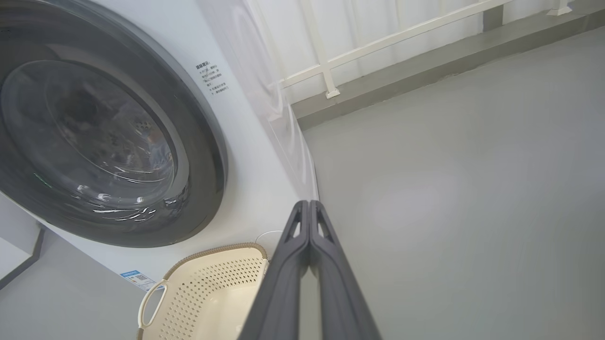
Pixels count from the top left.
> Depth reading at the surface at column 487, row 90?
898 mm
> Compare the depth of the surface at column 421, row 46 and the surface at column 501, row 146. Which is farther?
the surface at column 421, row 46
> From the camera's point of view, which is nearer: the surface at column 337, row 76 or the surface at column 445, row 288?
the surface at column 445, row 288
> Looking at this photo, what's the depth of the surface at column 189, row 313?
599 mm
